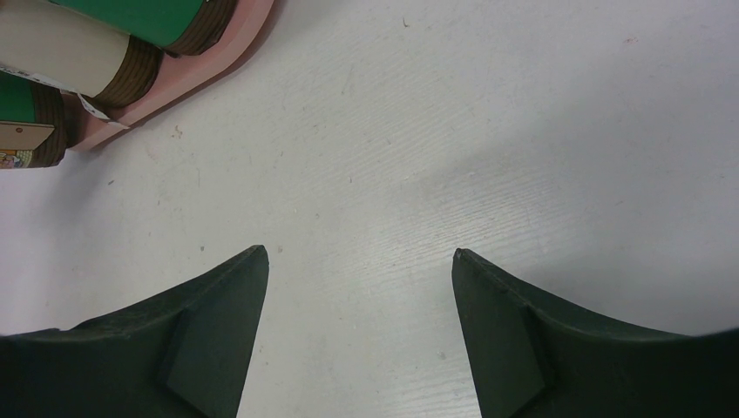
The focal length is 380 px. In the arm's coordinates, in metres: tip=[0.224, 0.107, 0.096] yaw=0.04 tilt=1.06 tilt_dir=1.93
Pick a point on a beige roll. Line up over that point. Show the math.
Beige roll: at (63, 50)
Where the gripper would land: (439, 253)
Error right in the picture ≈ -0.287 m
Error up in the picture ≈ 0.166 m
Picture right, in the arm's axes = (cos(yaw), sin(yaw)) = (cos(0.04), sin(0.04)) = (0.999, 0.040)
Picture up, in the arm's axes = (-sin(yaw), cos(yaw)) = (-0.040, 0.999)
Move = error right · picture right + error up · picture up = -0.287 · (0.999, 0.040) + 0.166 · (-0.040, 0.999) = (-0.293, 0.154) m
Target = tip + move = (0.224, 0.107) + (-0.293, 0.154) = (-0.069, 0.261) m
Distance to move = √((-0.293)² + 0.154²) = 0.331 m
Lined up to begin with (within 0.02 m)? 0.331 ≥ 0.02, so no
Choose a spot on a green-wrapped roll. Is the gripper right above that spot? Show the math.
Green-wrapped roll: at (183, 25)
Where the gripper would land: (439, 253)
Error right in the picture ≈ -0.191 m
Error up in the picture ≈ 0.181 m
Picture right, in the arm's axes = (cos(yaw), sin(yaw)) = (cos(0.04), sin(0.04)) = (0.999, 0.040)
Picture up, in the arm's axes = (-sin(yaw), cos(yaw)) = (-0.040, 0.999)
Move = error right · picture right + error up · picture up = -0.191 · (0.999, 0.040) + 0.181 · (-0.040, 0.999) = (-0.198, 0.173) m
Target = tip + move = (0.224, 0.107) + (-0.198, 0.173) = (0.026, 0.280) m
Distance to move = √((-0.198)² + 0.173²) = 0.263 m
Lined up (within 0.02 m)? 0.263 ≥ 0.02, so no
